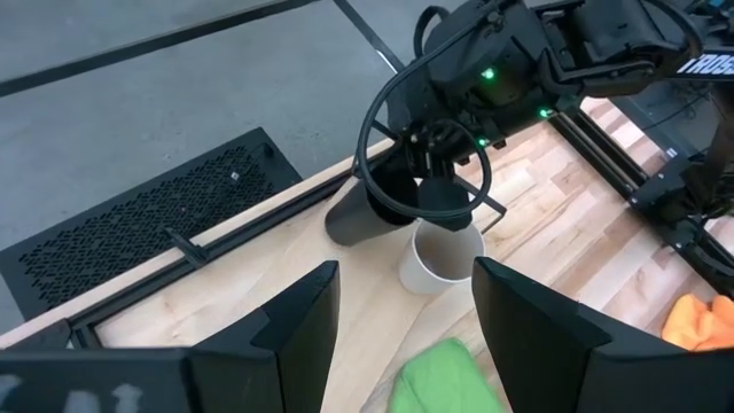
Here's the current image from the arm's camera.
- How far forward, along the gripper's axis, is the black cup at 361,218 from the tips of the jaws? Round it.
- Approx. 31 centimetres
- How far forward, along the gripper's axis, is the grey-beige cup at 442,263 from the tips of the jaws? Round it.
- Approx. 34 centimetres
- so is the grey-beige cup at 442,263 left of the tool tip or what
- No
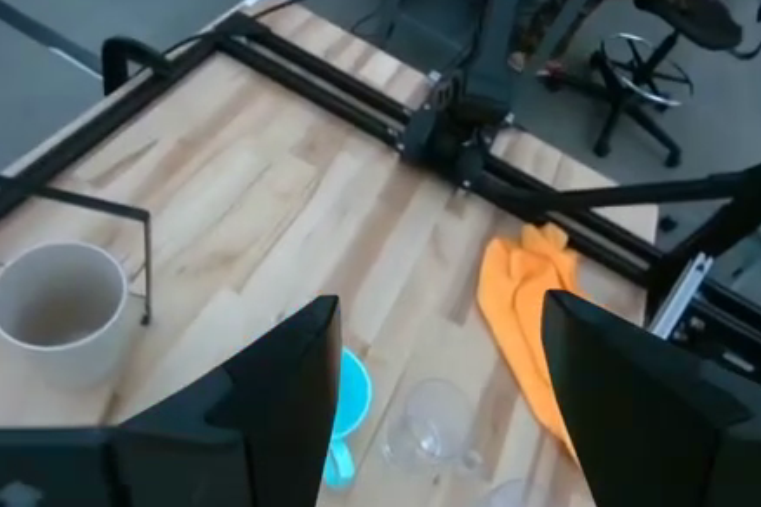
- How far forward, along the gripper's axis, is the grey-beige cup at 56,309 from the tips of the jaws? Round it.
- Approx. 29 centimetres
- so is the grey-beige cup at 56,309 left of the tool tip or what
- Yes
